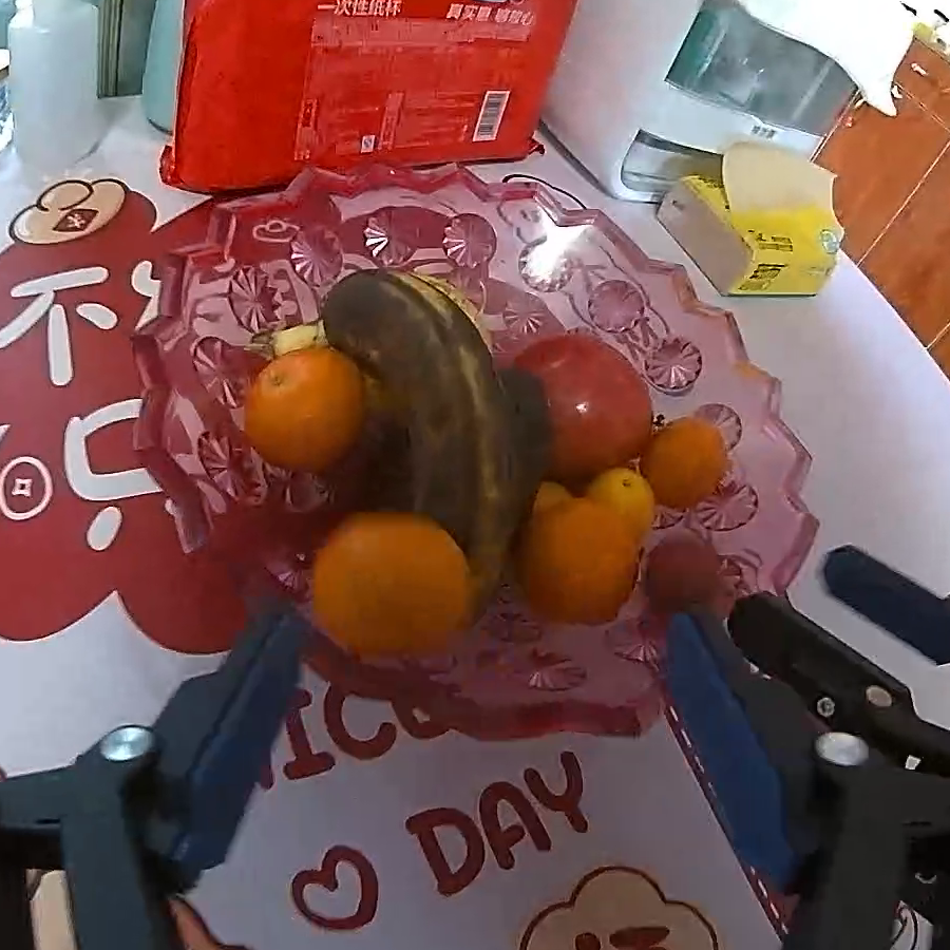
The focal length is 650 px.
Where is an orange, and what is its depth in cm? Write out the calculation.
Location: (388, 581)
Endpoints: (311, 585), (469, 585)
Span in the image = 469 - 311 = 158 px
Physical span ≈ 4.0 cm
Depth = focal length · physical span / span in the image = 650 · 4.0 / 158 = 16.5 cm
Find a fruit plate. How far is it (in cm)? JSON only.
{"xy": [542, 261], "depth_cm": 33.4}
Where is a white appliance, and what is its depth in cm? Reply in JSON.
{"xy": [670, 71], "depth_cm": 39.3}
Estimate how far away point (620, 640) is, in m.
0.217
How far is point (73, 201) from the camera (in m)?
0.320
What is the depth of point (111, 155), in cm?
35.5
